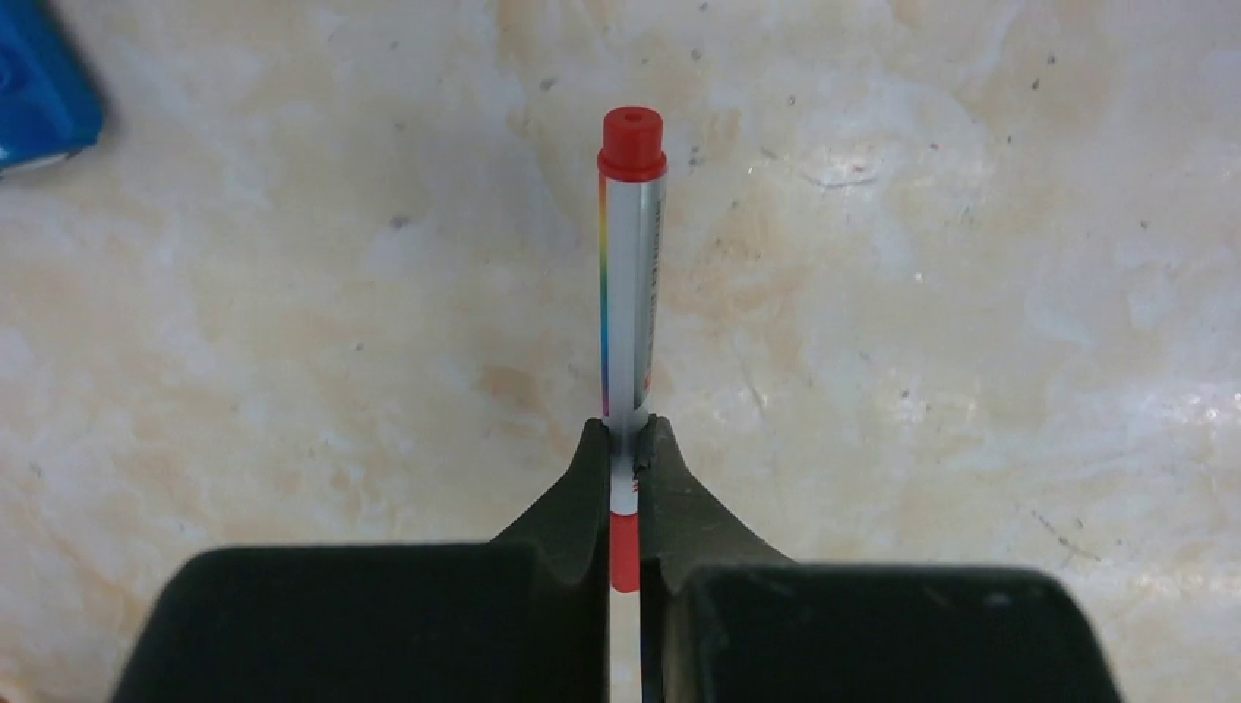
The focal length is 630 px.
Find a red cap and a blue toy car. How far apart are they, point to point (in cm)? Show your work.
Red cap: at (631, 157), depth: about 9.3 cm
Blue toy car: at (49, 101), depth: about 15.0 cm
Offset across the image: about 14.3 cm
Depth offset = 15.0 - 9.3 = 5.7 cm
Distance = sqrt(offset across the image^2 + depth offset^2) = sqrt(14.3^2 + 5.7^2) = 15.4 cm
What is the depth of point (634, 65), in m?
0.153
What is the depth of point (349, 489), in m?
0.221
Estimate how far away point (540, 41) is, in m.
0.153
